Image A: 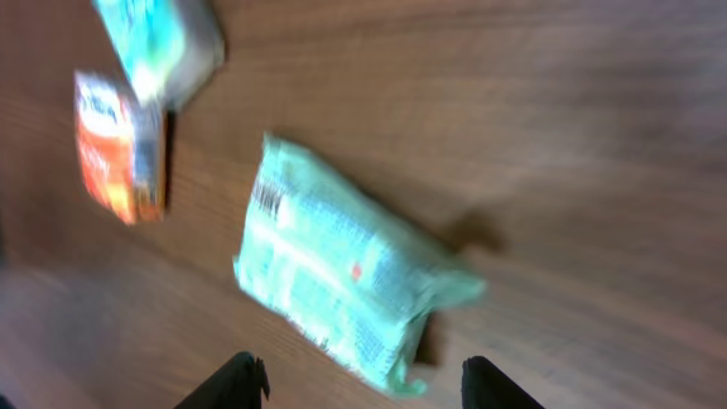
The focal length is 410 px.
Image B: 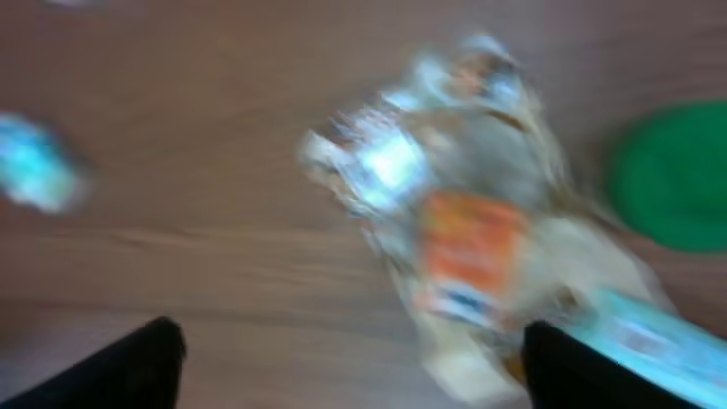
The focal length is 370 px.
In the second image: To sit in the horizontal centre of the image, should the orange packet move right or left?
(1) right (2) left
2
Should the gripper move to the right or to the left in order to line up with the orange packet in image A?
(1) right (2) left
2
